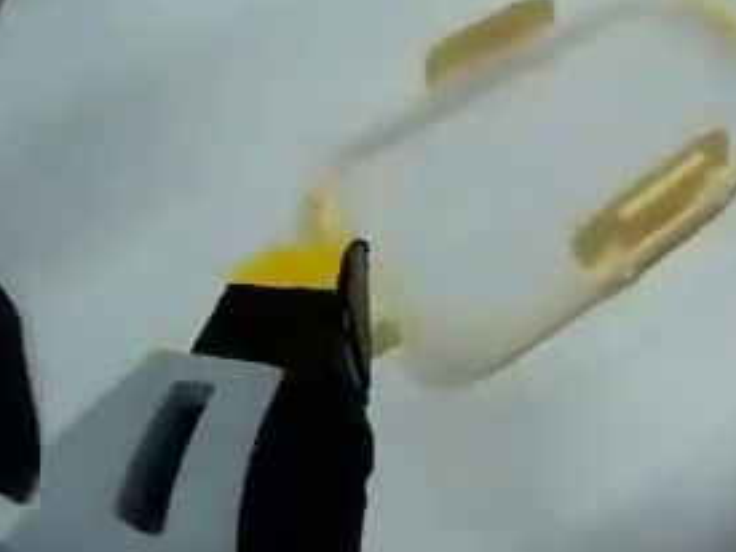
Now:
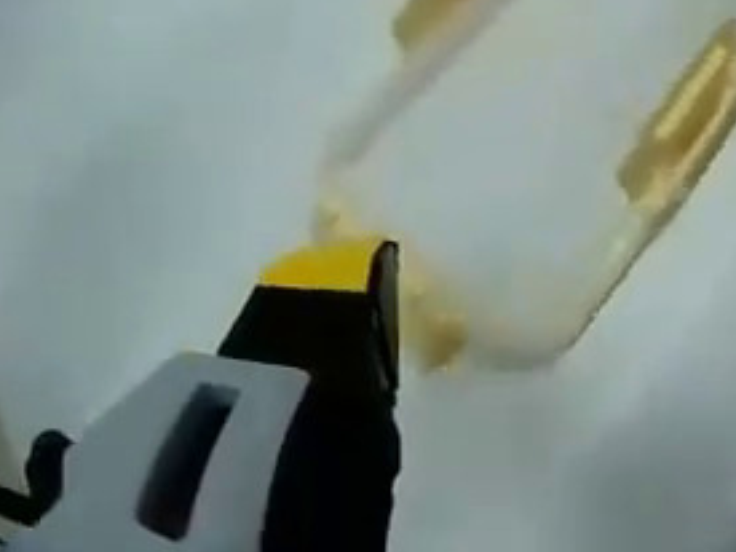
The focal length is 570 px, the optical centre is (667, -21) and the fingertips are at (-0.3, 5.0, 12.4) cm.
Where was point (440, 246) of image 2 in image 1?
[402, 258]
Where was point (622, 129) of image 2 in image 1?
[591, 200]
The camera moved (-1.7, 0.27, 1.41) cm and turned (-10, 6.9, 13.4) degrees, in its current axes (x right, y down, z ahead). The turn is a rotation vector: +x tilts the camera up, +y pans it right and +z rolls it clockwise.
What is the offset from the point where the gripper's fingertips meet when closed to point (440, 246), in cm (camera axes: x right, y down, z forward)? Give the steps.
In image 1: (402, 258)
Lens distortion: significant, but it mostly cancels in the depth
Without the rotation = (402, 258) rotated by (10, -6.9, -13.4) degrees = (399, 215)
Shift in x = 399 - 440 = -41 px
Pixels from centre = 399 - 667 = -268 px
Depth = (focal length * move right - pixels from centre * move ahead) / shift = (570 * (-1.7) - (-268) * 1.41) / (-41) = (-969 - (-377.88)) / (-41) = -591.12 / (-41) = 14.4 cm
Right of the camera: about -6.6 cm
Down from the camera: about 7.8 cm
Offset = (right, down, depth) - fingertips = (-6.6, 7.8, 14.4) - (-0.3, 5.0, 12.4) = (-6.3, 2.8, 2.0) cm
Is that point where the fingertips would close? no
